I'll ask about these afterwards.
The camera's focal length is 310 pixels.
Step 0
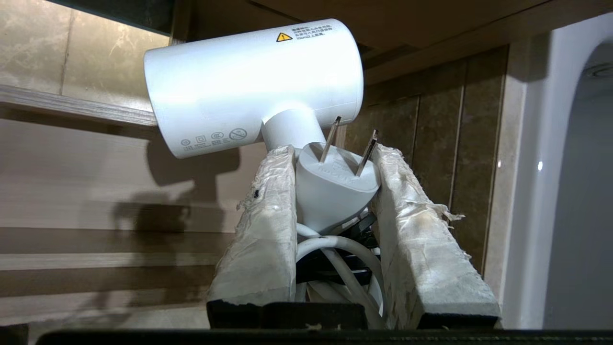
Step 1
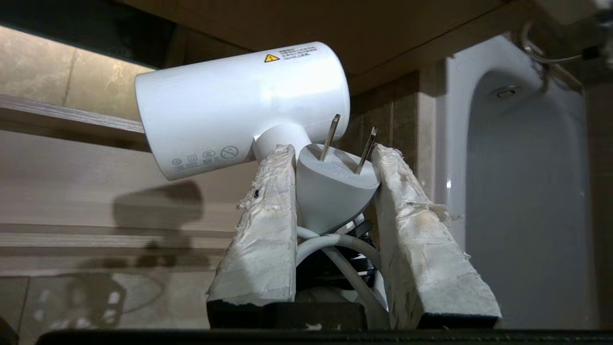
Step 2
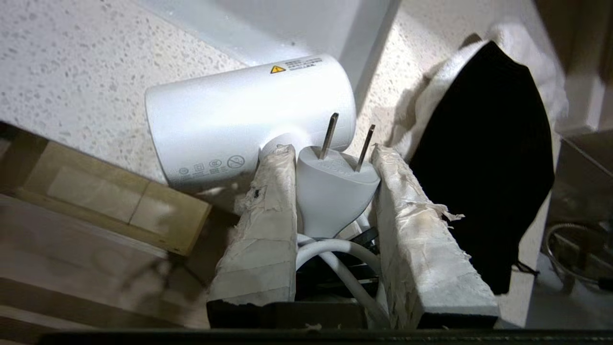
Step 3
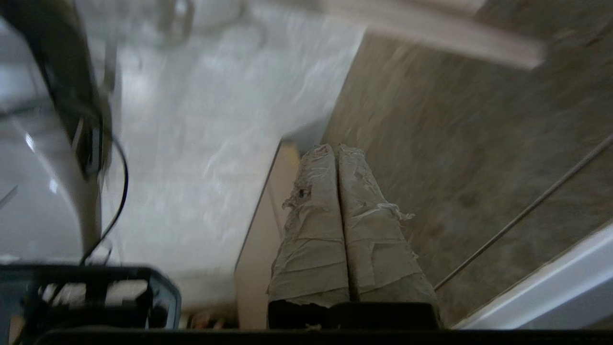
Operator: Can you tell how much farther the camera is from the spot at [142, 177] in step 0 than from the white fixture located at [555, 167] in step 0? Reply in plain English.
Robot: Around 6.7 cm, I think.
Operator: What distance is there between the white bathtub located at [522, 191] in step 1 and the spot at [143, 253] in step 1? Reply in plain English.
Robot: Close to 100.5 cm.
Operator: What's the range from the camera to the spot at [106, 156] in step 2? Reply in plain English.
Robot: The spot at [106, 156] in step 2 sits about 24.4 cm away.
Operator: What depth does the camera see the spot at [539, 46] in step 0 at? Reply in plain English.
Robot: Depth: 42.3 cm.
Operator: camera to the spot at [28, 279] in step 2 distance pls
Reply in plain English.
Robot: Its depth is about 66.2 cm.
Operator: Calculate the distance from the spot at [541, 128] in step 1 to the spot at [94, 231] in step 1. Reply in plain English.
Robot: Looks like 116.4 cm.
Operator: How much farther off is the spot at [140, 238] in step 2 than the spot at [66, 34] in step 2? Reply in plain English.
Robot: Estimated 51.1 cm.
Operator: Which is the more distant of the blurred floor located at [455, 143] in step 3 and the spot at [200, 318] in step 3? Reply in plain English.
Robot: The spot at [200, 318] in step 3 is further away.
